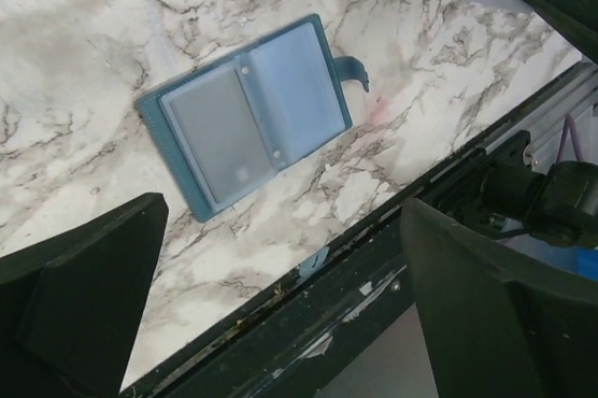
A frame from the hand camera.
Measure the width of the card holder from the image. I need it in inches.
The card holder is roughly 4 inches across.

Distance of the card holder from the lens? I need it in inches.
From the lens, the card holder is about 12 inches away.

